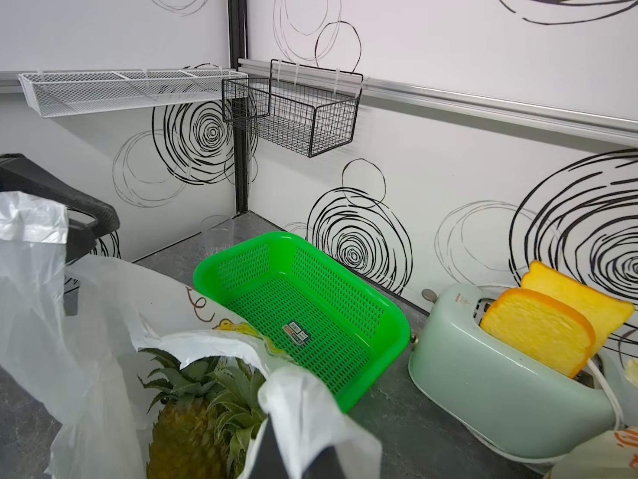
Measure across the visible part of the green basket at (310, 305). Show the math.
Actual size ~ 37.3 cm
Opposite edges: (234, 246), (384, 370)
Size in pixels = sqrt((384 - 234)**2 + (370 - 246)**2) = 195 px
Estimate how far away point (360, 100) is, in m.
0.650
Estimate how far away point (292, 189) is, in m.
0.875
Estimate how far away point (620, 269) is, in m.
0.461
